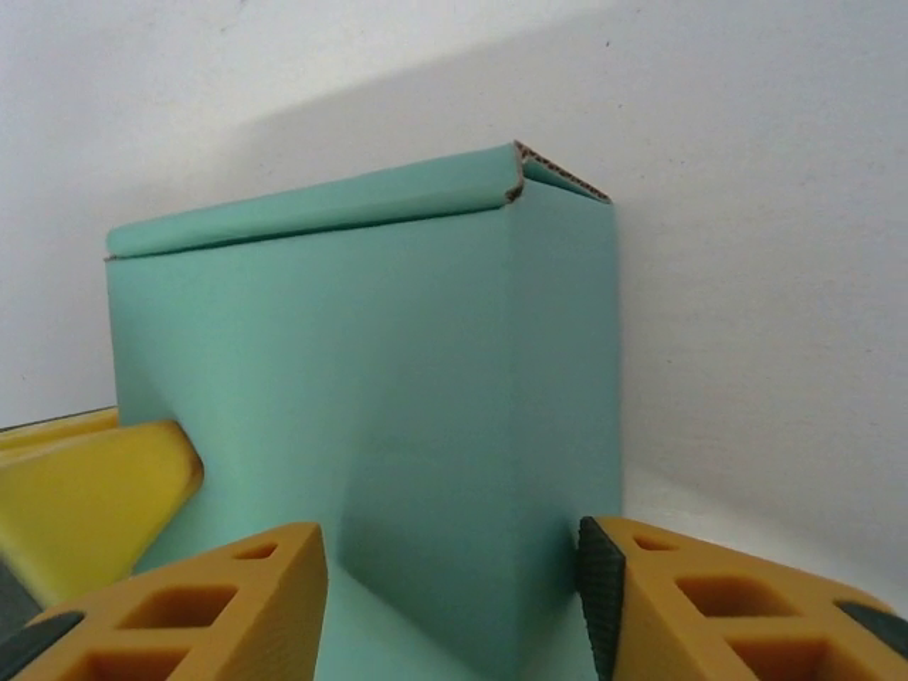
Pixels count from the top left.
Measured left/right from the fingertips, the paper box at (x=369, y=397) sits 0.015 metres left.
From the wrist cam's viewpoint, getting the tool on the paper box means going up.
